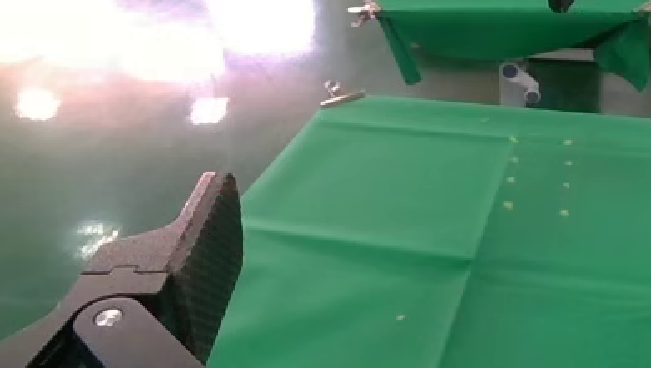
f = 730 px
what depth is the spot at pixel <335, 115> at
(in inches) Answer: ~45.3 in
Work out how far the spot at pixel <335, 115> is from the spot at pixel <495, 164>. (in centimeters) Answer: ~28.2 cm
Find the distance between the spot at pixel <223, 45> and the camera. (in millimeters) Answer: ~3240 mm
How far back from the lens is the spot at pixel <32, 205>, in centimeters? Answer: ~241.2 cm
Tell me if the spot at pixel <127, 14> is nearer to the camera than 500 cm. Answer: Yes
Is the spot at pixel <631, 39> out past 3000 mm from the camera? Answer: No
